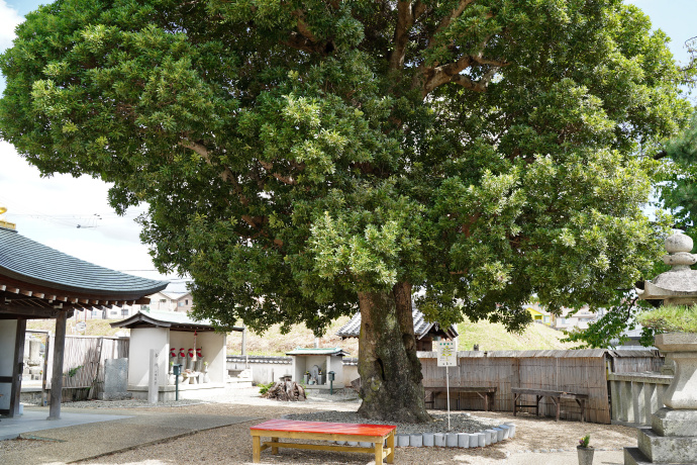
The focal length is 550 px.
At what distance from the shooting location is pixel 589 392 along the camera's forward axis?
13.8m

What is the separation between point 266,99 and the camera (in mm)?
8320

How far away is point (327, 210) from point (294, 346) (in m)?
36.5

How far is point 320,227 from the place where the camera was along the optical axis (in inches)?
305

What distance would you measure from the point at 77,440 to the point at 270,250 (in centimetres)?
488

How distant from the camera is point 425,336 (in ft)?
67.8

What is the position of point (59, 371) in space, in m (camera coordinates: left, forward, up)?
(6.52, 12.32, -3.13)

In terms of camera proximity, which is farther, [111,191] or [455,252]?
[111,191]

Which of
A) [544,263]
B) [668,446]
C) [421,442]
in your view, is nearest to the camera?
[668,446]

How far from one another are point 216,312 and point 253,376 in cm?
1738

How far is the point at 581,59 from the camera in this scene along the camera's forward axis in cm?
962

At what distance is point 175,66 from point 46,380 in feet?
42.2

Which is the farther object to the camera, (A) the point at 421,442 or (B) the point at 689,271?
(A) the point at 421,442

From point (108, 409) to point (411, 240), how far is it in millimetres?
11181

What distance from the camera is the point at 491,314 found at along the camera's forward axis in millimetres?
13211

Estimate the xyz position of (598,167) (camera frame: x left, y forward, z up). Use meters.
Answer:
(-3.72, 8.12, 0.97)

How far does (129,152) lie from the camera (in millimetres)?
8844

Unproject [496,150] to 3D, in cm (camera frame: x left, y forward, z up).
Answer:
(-268, 989, 149)

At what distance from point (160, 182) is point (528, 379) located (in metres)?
11.6

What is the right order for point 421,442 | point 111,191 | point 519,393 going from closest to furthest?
1. point 421,442
2. point 111,191
3. point 519,393

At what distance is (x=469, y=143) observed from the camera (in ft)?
36.0

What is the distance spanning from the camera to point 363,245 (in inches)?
296

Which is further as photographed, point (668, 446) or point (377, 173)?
point (377, 173)
